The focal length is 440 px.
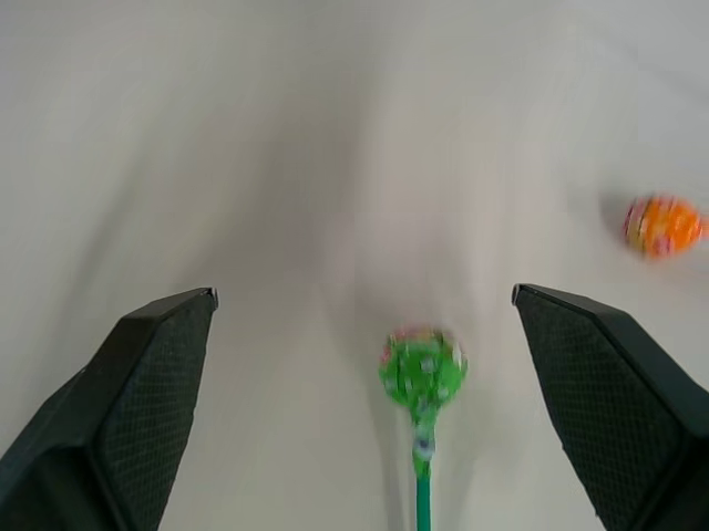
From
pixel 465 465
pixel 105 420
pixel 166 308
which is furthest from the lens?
pixel 465 465

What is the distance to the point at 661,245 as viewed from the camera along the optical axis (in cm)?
16.3

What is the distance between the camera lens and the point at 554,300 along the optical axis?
0.087 metres

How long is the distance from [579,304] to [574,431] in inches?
0.90

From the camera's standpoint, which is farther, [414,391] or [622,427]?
[414,391]

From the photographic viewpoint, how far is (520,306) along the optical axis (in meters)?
0.102

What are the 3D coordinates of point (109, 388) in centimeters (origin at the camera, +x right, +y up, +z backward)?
(-3.3, -1.7, -6.1)

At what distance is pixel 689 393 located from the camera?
60mm

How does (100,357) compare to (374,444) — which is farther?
(374,444)

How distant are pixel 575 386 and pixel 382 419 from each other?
0.069m

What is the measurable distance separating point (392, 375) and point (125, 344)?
8.3 cm

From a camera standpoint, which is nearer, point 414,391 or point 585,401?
point 585,401

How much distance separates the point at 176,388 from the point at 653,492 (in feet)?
0.250

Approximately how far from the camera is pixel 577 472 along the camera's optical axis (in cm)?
7.6

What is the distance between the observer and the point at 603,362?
0.227ft

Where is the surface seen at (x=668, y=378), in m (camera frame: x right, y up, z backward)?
(0.046, -0.016, -0.061)

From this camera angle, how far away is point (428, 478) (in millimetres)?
125

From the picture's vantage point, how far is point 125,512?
0.060 meters

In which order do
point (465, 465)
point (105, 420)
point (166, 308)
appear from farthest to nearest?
1. point (465, 465)
2. point (166, 308)
3. point (105, 420)

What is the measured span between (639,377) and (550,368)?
0.081ft

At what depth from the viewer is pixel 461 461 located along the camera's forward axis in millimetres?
127

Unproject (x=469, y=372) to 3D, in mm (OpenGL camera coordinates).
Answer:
(39, -34, -138)

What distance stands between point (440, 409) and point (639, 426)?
77mm
